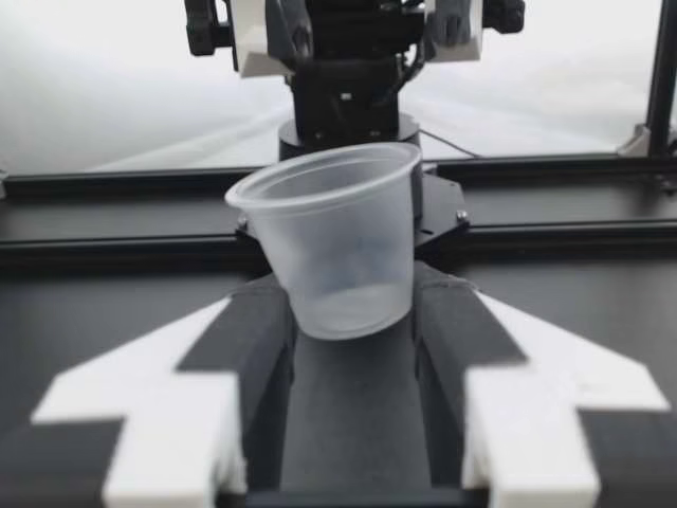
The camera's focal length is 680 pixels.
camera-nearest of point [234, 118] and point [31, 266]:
Point [31, 266]
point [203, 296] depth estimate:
20 inches
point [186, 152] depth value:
35 inches
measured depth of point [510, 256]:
22 inches
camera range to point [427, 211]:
23 inches
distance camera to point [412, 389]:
16 inches
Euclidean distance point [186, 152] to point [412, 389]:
23 inches
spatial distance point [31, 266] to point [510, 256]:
16 inches
